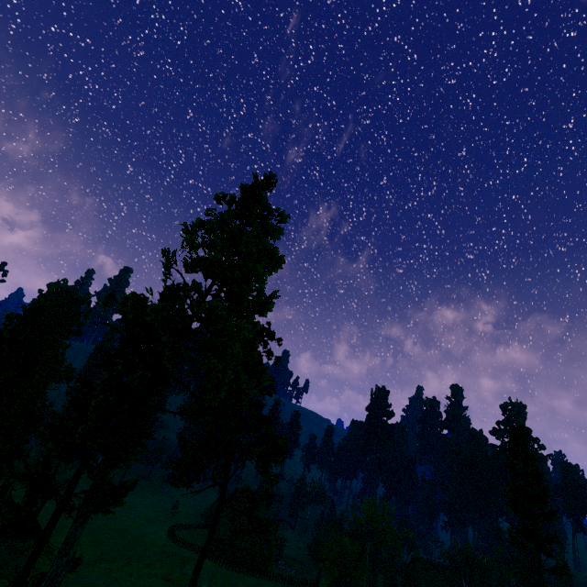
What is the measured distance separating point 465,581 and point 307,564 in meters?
35.9

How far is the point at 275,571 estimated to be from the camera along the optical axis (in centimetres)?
6078

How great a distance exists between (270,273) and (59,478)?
77934 mm

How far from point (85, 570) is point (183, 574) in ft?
44.4

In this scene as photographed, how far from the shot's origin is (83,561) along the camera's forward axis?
4197cm

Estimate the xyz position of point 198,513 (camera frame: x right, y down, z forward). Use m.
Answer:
(-25.33, 58.61, 78.31)

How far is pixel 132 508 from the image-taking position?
6862cm

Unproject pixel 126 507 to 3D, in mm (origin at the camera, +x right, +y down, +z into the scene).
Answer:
(-38853, 49710, 68125)

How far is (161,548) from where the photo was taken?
162 ft

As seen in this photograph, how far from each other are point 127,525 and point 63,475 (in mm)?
22789

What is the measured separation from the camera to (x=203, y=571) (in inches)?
1831

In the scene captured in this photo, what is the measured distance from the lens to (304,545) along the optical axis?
7869 centimetres

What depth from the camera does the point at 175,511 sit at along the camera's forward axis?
74.9 m

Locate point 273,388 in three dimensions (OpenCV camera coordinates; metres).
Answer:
(-2.00, 9.63, 29.78)

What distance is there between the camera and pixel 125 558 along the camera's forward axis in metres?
45.2

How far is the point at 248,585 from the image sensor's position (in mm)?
47750
